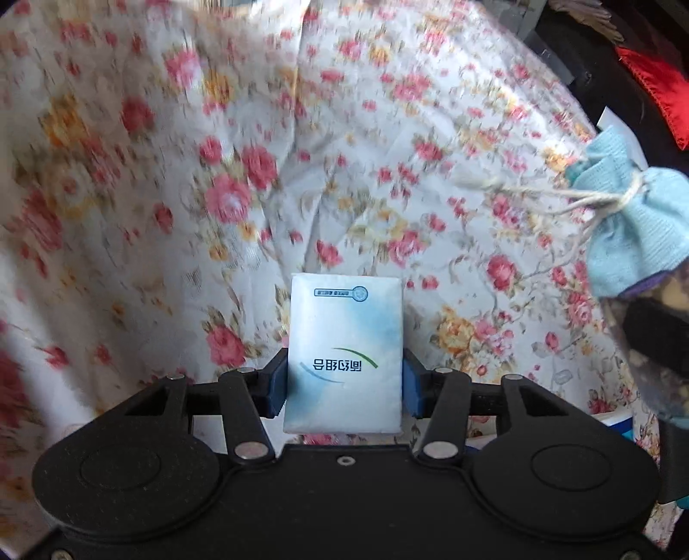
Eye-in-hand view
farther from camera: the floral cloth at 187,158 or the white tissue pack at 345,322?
the floral cloth
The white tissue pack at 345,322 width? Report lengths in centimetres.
~4.4 cm
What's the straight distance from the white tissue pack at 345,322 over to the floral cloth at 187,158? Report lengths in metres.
~0.124 m
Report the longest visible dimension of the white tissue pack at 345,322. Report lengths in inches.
~2.5 in
